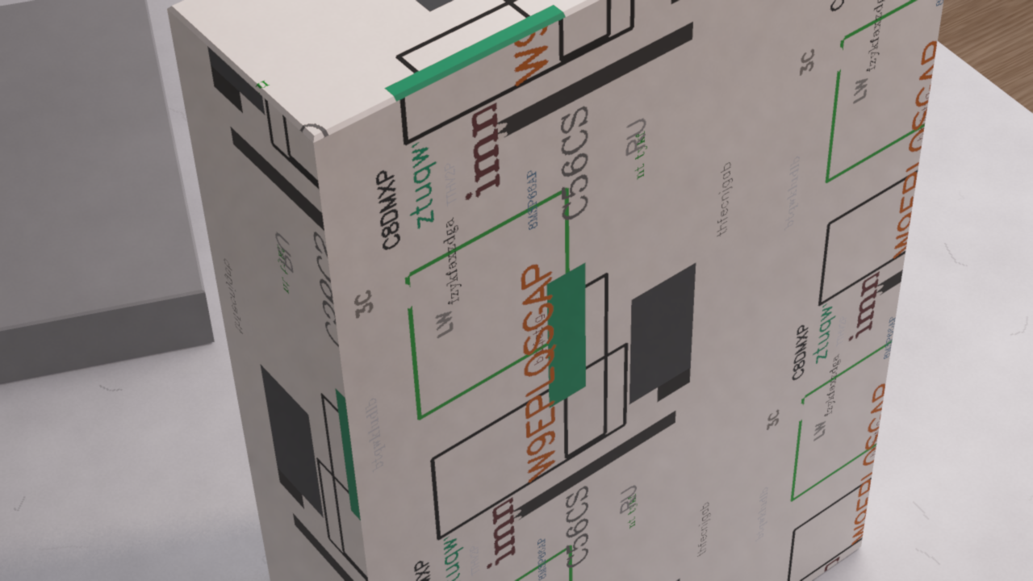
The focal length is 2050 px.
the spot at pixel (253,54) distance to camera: 15 in
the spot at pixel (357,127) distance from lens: 15 in
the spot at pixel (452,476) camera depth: 18 in
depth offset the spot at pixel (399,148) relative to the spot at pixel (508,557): -4 in
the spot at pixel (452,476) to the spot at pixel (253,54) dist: 5 in
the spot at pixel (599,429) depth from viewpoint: 19 in
